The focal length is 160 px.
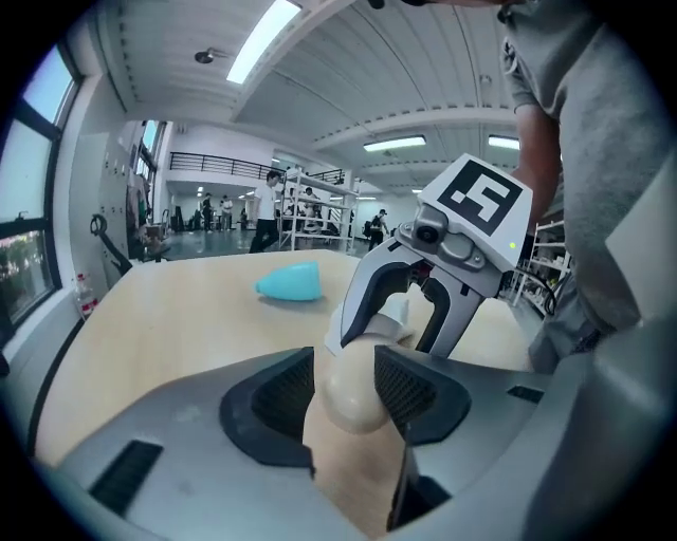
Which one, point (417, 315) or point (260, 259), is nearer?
point (417, 315)

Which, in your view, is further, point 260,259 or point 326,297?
point 260,259

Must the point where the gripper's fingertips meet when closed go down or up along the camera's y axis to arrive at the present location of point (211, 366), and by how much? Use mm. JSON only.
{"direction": "down", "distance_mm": 69}

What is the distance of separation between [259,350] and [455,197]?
0.283 meters

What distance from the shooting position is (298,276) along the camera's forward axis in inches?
12.31

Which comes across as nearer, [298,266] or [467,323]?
[467,323]

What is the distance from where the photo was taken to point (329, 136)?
2.862 meters

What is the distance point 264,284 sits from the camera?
0.314m

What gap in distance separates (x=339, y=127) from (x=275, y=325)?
11.932 ft

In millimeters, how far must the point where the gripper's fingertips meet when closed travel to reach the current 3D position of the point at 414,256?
91

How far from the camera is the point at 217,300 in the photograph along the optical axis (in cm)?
28.8

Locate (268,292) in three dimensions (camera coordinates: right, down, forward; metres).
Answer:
(-0.156, 0.047, 0.316)

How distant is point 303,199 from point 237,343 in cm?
338.5

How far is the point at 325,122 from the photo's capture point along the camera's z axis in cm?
234.3

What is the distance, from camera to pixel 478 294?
0.104 m

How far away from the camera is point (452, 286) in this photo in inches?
4.52

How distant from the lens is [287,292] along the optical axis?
0.315m

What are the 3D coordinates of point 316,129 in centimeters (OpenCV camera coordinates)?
(-52.6, -285.3, 261.4)

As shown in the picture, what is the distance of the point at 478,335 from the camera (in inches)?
10.16

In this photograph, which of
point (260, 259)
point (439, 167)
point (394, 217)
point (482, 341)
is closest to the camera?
point (482, 341)

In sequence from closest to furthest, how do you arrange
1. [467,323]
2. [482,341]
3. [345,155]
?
[467,323], [482,341], [345,155]

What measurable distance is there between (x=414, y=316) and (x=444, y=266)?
24.9 cm

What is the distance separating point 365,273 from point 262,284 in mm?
251

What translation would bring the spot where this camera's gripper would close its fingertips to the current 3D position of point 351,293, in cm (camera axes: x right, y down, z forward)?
(0.1, -3.1, 4.1)

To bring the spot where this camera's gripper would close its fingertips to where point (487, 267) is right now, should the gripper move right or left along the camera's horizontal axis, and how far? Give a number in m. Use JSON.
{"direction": "right", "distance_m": 0.108}

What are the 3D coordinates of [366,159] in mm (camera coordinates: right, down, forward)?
(646, -3017, 3827)

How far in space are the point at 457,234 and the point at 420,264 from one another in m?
0.043
